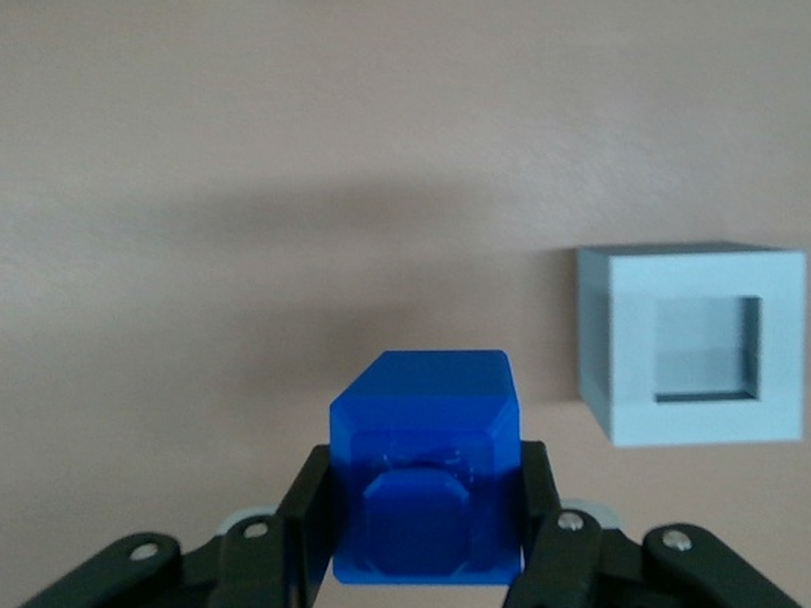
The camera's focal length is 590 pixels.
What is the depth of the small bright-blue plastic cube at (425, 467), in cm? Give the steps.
True span ~ 4.3 cm
Edges: (332, 467), (519, 467)
Apparent span = 519 - 332 = 187 px
Distance = focal length * true span / apparent span = 590 * 4.3 / 187 = 13.6 cm
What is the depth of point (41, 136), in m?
0.33
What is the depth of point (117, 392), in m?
0.34
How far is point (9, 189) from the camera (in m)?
0.34
